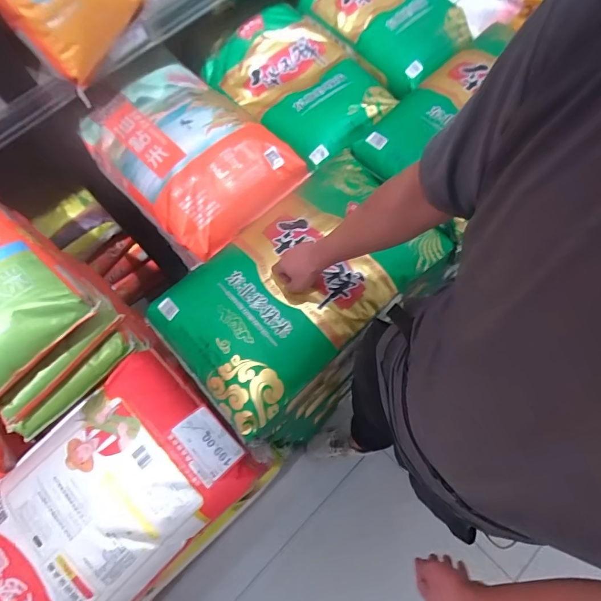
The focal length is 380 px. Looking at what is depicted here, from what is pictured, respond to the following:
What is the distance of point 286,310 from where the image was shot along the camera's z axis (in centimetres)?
77.9

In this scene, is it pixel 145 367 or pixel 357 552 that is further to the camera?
pixel 357 552

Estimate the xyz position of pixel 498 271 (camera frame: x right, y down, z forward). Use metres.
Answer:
(0.154, -0.023, 0.293)

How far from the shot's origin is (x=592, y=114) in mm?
210

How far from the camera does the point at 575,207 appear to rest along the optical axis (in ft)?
0.730

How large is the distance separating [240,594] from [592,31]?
1.614 meters

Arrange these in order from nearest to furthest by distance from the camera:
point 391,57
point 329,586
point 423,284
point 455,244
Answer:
point 455,244 < point 423,284 < point 391,57 < point 329,586

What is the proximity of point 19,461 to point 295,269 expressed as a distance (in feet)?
2.169

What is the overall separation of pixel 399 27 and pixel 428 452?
1.158 m

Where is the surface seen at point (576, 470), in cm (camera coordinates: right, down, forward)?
(18.6, 11.5, 25.4)

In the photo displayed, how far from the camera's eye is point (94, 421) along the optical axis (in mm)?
739

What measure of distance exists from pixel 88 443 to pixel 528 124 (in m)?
0.826

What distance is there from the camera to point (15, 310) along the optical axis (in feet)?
2.161

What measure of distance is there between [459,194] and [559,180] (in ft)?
0.488

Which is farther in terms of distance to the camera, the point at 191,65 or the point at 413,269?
the point at 191,65

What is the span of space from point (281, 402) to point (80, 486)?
39.9 cm

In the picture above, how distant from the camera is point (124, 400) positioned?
76.0cm

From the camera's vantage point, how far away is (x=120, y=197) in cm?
115.3

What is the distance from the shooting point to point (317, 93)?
99.1 cm

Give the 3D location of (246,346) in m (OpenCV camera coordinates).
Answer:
(-0.110, 0.094, 0.762)

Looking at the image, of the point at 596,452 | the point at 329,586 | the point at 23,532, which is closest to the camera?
the point at 596,452

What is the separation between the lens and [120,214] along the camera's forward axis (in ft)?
3.900

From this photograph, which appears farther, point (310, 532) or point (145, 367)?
point (310, 532)
